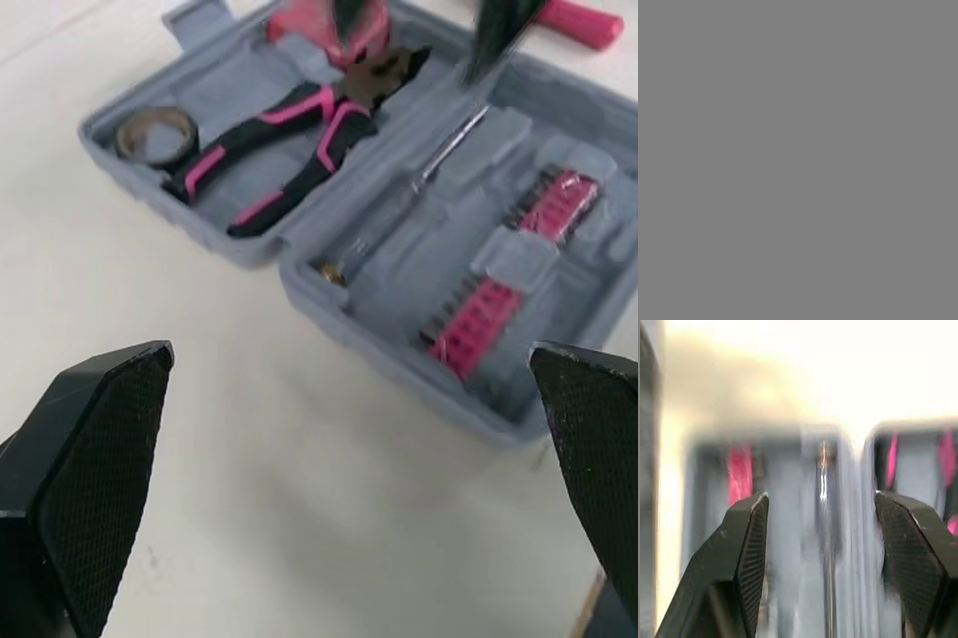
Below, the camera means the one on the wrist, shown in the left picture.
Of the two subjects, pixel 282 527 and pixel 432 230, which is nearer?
pixel 282 527

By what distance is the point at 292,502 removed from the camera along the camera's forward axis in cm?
17.4

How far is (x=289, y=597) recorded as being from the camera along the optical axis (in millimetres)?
159

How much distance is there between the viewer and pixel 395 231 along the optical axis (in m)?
0.229

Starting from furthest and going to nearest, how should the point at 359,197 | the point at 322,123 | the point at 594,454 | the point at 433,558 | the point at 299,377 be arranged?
1. the point at 322,123
2. the point at 359,197
3. the point at 299,377
4. the point at 433,558
5. the point at 594,454

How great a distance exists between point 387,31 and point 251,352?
212 mm

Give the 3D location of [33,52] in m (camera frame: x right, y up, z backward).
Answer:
(-0.171, 0.160, -0.302)

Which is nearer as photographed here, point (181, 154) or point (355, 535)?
point (355, 535)

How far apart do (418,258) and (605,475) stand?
15.5cm

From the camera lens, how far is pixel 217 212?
0.760 feet

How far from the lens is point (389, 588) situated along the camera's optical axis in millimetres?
161

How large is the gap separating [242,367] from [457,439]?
8.3 centimetres

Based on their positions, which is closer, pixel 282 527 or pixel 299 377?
pixel 282 527

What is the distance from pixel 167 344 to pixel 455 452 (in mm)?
123

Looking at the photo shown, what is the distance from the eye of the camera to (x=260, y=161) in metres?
0.248

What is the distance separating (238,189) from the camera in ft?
0.782

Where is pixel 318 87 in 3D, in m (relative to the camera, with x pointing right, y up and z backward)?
(0.000, 0.117, -0.260)

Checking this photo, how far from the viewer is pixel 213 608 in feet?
0.510

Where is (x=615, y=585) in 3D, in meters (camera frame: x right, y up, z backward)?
(0.043, -0.039, -0.075)

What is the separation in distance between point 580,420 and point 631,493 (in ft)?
0.052

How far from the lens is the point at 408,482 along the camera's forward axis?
0.178 m

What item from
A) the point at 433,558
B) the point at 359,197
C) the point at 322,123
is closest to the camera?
the point at 433,558

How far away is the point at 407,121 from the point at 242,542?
0.661 feet
